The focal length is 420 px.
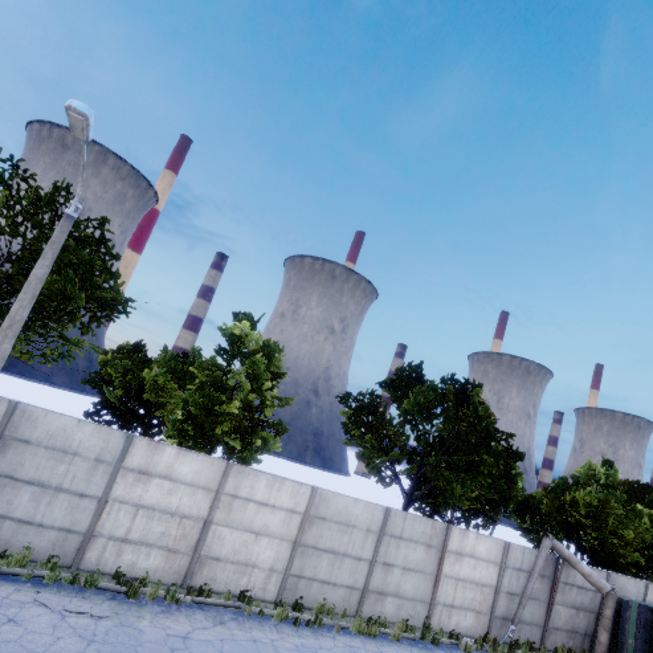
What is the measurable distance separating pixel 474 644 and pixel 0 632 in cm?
1381

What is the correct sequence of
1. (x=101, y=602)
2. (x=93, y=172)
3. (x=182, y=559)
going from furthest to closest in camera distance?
(x=93, y=172) → (x=182, y=559) → (x=101, y=602)

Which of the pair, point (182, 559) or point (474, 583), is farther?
point (474, 583)

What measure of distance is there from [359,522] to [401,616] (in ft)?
12.5

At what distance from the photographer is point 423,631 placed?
13.3m

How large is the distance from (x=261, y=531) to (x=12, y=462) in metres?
6.91

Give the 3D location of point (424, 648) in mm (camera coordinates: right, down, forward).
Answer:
(3192, 10471, 12685)

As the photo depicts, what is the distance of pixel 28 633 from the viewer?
8266 millimetres

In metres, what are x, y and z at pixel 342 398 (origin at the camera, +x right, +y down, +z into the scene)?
(0.78, 3.30, 18.69)

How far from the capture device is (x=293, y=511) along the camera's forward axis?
13465mm

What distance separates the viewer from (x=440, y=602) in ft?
48.0

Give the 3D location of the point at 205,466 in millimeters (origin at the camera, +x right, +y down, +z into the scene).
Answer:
(-3586, 4328, 12868)

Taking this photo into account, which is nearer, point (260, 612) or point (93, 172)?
point (260, 612)

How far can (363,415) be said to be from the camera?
18402 millimetres

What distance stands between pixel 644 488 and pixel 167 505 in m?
33.5

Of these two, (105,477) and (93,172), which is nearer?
(105,477)

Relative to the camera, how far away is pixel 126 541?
39.1 ft

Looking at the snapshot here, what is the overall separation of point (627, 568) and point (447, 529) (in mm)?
12722

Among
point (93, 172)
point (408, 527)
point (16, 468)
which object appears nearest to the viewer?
point (16, 468)

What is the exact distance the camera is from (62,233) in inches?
451

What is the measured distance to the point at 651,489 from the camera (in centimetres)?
2862

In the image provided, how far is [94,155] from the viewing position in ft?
280

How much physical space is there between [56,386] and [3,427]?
73.4 metres
